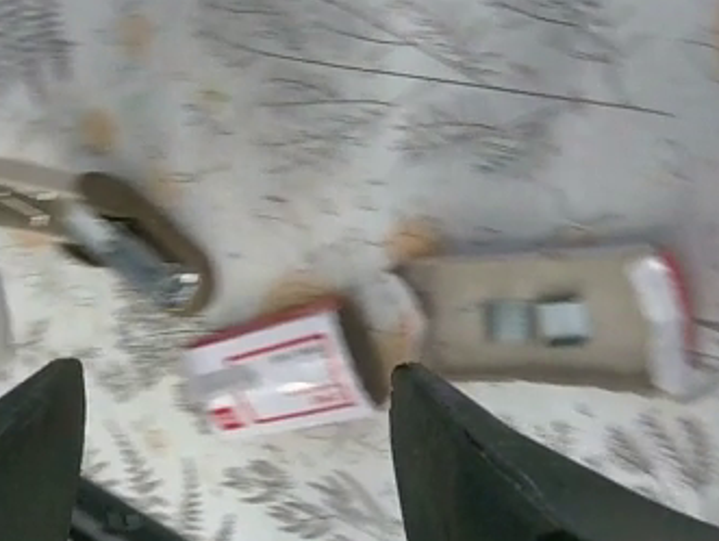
1. Less than 370 millimetres between the lens and the surface at (448, 101)? (Y/N)
Y
2. Give me the difference in range between the surface at (179, 277) and the surface at (561, 463), the first being farther. Answer in a sentence.
The surface at (179, 277) sits deeper in the scene than the surface at (561, 463), by 206 millimetres.
3. Can you tell how far the surface at (270, 337) is from the camera? Answer in a sentence.
Seen from the camera, the surface at (270, 337) lies at a depth of 281 millimetres.
4. At what distance from the camera does the surface at (691, 183) appear? Answer in a sentence.
The surface at (691, 183) appears at a camera distance of 228 millimetres.
5. Camera-to-surface at (174, 266) range? Answer in a sentence.
The surface at (174, 266) lies at roughly 303 millimetres from the camera.
6. Next, the distance between the surface at (337, 120) and the surface at (270, 337). Answer in a sentence.
A string stretched from the surface at (337, 120) to the surface at (270, 337) would measure 74 millimetres.
7. What is the depth value of the surface at (337, 120)? Answer in a sentence.
Looking through the camera, the surface at (337, 120) is about 271 millimetres away.
